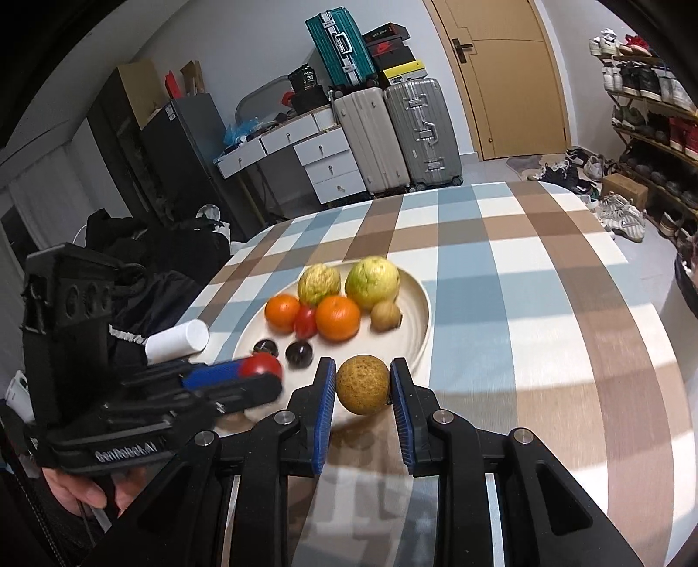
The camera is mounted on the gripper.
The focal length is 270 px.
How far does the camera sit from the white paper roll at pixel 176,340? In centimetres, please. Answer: about 30.9cm
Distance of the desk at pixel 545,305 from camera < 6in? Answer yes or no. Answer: no
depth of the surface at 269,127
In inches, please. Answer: about 61.4in
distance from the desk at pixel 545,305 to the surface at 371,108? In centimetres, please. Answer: about 158.3cm
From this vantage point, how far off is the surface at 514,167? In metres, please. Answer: about 1.546m
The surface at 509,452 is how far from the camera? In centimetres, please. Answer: about 6.4cm
